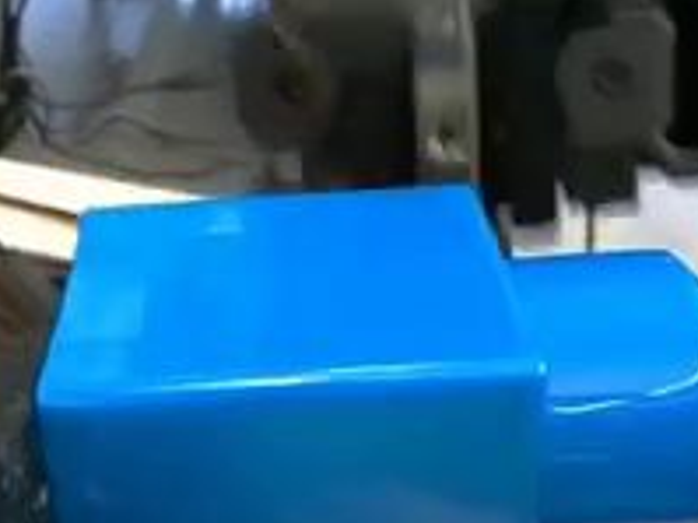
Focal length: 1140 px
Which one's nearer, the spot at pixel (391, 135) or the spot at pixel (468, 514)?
the spot at pixel (468, 514)
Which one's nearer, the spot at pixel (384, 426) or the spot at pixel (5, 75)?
the spot at pixel (384, 426)
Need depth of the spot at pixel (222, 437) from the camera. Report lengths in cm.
about 8.5 cm
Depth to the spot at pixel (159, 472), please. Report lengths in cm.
about 8.6 cm
